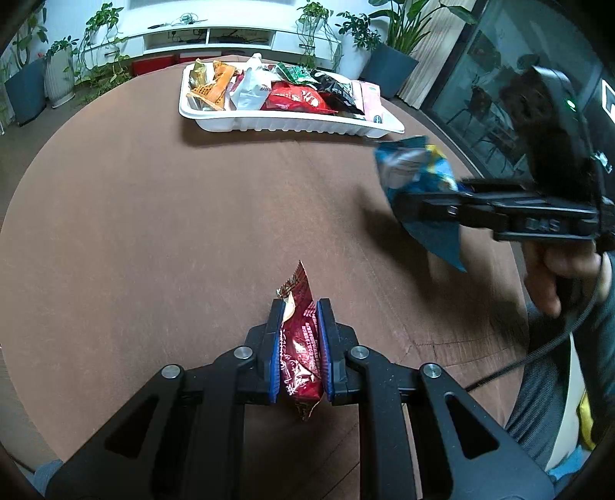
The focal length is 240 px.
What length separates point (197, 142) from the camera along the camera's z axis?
0.665ft

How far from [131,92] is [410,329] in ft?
1.558

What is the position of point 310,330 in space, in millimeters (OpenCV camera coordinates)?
(5, 38, 106)

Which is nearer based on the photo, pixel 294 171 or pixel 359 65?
pixel 294 171

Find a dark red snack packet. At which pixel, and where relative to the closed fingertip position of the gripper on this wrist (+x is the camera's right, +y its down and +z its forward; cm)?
(301, 346), offset (0.0, 0.9, -3.0)

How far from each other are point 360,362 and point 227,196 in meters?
0.153

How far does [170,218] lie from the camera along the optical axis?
0.152 meters

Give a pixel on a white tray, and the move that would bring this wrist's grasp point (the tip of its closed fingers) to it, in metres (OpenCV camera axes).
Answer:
(291, 125), offset (-0.010, -0.172, 0.109)

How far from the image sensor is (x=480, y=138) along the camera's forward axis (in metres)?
1.958

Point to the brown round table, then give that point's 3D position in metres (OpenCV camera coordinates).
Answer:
[153, 230], at (-0.103, -0.013, 0.143)

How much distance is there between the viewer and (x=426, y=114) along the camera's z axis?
223.5 cm

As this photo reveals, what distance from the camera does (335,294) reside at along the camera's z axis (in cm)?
16.4

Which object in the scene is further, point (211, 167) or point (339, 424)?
point (211, 167)

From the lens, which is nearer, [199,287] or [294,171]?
[199,287]

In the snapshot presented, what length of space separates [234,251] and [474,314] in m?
0.244

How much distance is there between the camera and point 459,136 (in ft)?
6.982

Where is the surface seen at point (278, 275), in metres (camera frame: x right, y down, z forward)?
(-0.015, 0.018, 0.157)

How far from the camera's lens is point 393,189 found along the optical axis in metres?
0.177

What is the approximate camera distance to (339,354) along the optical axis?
0.080 meters

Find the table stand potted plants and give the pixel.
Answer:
(105,16)

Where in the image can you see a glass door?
(499, 96)

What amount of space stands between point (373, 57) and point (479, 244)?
237.6 cm
